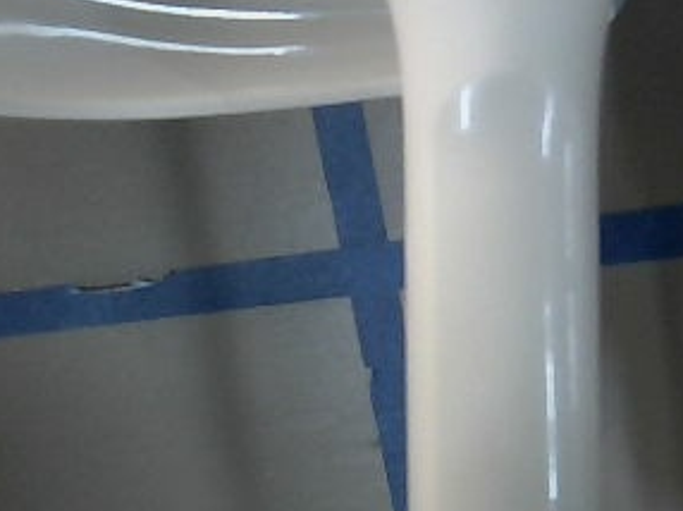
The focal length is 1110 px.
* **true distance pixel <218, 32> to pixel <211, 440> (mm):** 85
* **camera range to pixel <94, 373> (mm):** 238
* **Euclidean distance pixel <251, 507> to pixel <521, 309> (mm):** 125
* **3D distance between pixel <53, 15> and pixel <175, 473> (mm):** 98
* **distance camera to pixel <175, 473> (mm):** 240
